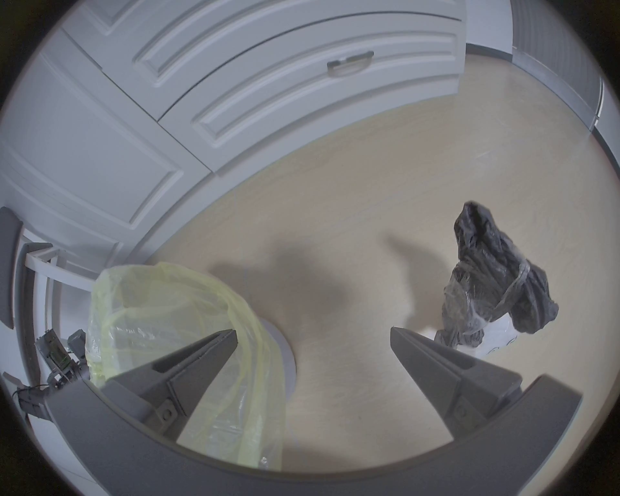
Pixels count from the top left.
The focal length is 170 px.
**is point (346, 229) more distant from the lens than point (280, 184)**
No.

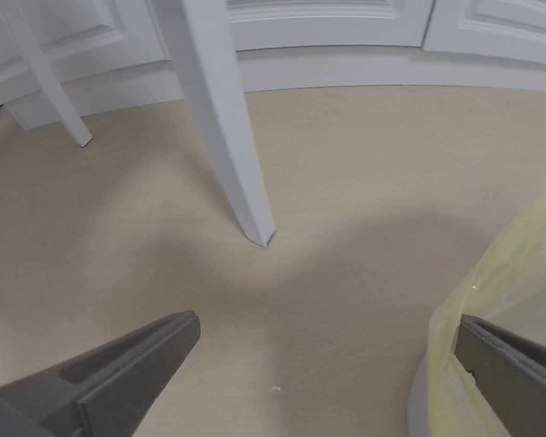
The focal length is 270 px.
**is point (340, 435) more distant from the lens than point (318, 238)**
No.

